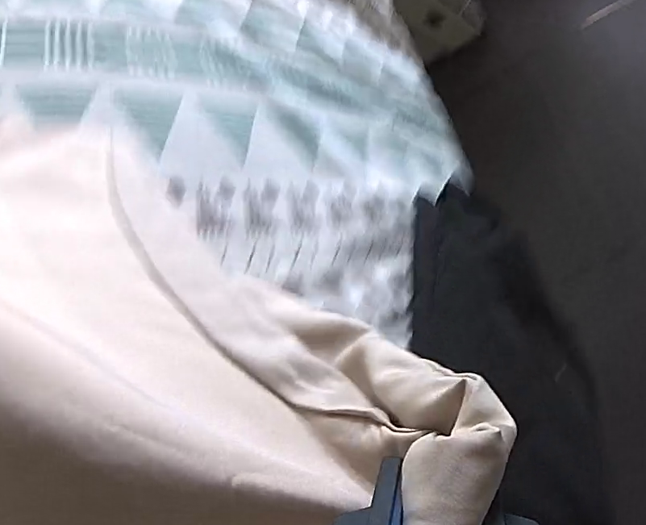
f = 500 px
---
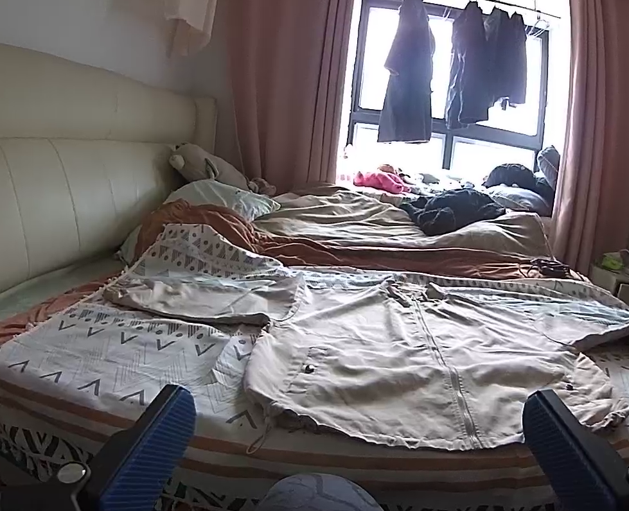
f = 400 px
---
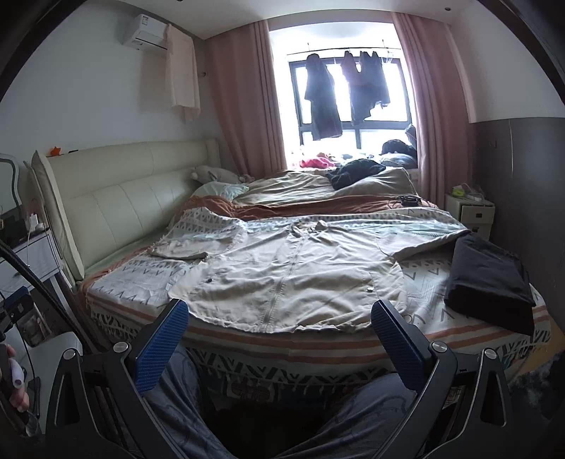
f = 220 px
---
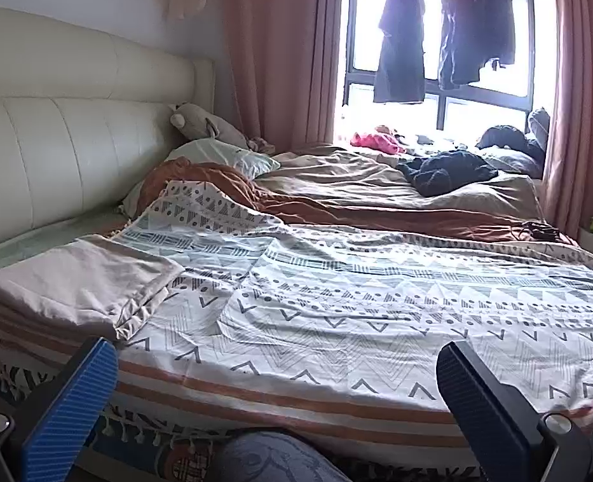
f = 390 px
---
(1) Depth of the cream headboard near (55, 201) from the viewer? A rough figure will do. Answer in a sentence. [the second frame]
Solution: The camera is separated from the cream headboard near (55, 201) by 0.92 metres.
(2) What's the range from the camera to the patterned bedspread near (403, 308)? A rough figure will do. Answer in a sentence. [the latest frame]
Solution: From the lens, the patterned bedspread near (403, 308) is about 0.76 metres away.
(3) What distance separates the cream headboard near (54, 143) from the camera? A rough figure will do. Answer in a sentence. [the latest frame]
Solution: The cream headboard near (54, 143) lies at roughly 0.92 metres from the camera.
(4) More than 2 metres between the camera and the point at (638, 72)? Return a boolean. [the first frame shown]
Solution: false
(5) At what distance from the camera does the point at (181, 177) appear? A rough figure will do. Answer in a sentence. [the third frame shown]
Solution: From where the picture was taken, the point at (181, 177) is about 1.54 metres away.
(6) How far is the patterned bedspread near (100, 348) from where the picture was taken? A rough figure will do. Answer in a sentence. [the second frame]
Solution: The camera is separated from the patterned bedspread near (100, 348) by 0.62 metres.
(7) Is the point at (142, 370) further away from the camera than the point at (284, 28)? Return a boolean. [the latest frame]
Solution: false
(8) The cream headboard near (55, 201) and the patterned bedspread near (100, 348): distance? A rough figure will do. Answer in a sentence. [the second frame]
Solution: The Euclidean distance from the cream headboard near (55, 201) to the patterned bedspread near (100, 348) measures 0.55 metres.
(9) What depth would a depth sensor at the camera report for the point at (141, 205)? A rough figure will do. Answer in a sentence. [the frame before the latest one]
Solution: The distance from the camera to the point at (141, 205) is 1.11 metres.
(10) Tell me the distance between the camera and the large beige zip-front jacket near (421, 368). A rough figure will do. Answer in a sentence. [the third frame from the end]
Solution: The distance between the lens and the large beige zip-front jacket near (421, 368) is 0.61 metres.
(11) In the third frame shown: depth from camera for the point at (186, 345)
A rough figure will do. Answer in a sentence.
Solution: The point at (186, 345) appears at a camera distance of 0.50 metres.
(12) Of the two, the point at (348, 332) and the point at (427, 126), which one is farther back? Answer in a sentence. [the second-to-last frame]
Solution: Between the point at (348, 332) and the point at (427, 126), the one lying at greater depth is the point at (427, 126).
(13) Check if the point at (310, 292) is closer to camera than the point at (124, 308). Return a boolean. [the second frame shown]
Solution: false
